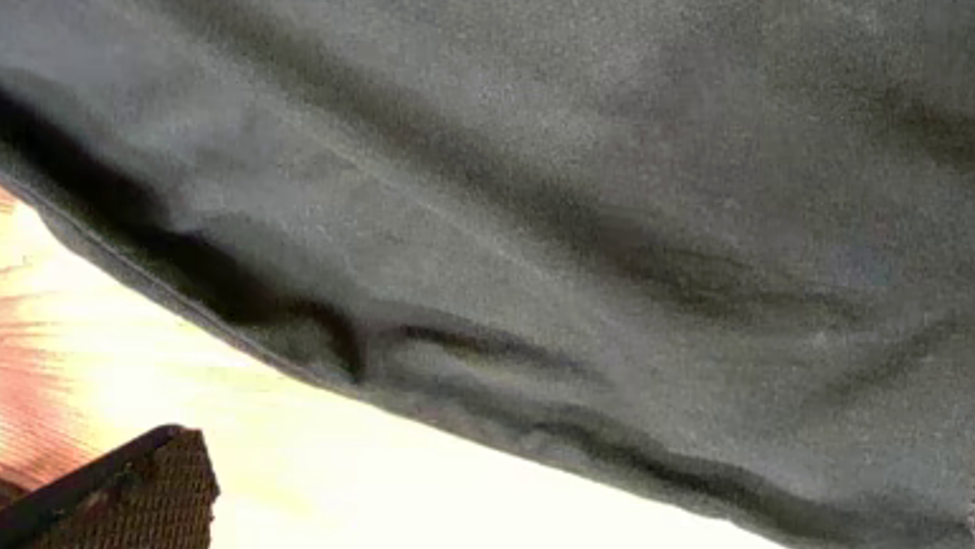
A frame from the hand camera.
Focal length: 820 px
How far ahead, along the approach direction, is the dark cloth at <738, 99> from the gripper fingers, in cm? Round it. Return JSON. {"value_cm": 8}
gripper to the dark cloth at <738, 99>: go left or go right? Return JSON. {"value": "right"}
up or down in the picture so the gripper points at the dark cloth at <738, 99>
Return JSON. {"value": "up"}
